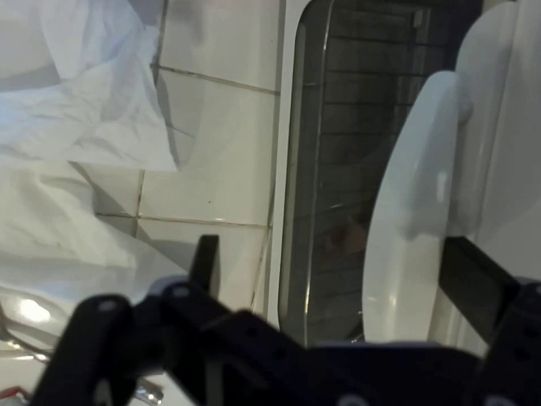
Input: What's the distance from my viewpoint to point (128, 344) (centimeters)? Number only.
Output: 10.5
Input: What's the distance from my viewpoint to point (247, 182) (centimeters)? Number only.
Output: 34.0
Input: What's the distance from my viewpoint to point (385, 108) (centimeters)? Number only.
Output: 30.9
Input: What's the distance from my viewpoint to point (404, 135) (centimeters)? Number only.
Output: 15.3
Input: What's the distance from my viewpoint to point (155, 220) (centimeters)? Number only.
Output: 31.7
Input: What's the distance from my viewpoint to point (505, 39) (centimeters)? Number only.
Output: 14.3
